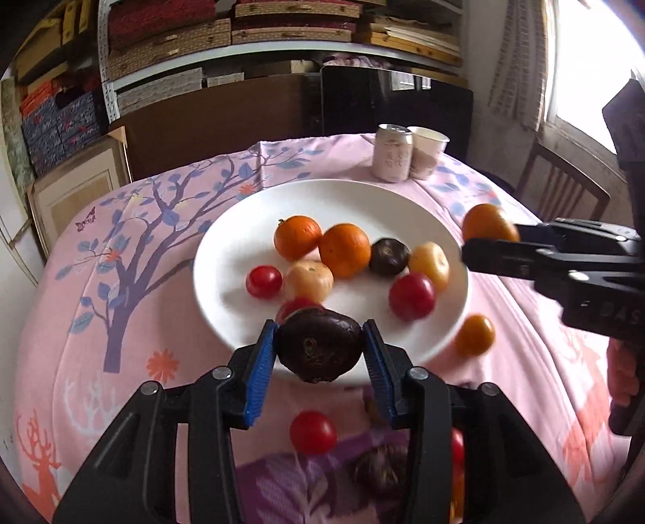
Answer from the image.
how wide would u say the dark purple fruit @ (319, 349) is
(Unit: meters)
Approximately 0.040 m.
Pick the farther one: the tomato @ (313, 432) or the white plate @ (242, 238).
The more distant is the white plate.
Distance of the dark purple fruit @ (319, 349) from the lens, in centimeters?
The camera is 11.0 cm from the dark purple fruit @ (319, 349).
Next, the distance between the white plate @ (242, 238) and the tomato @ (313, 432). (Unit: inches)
Around 7.8 in.
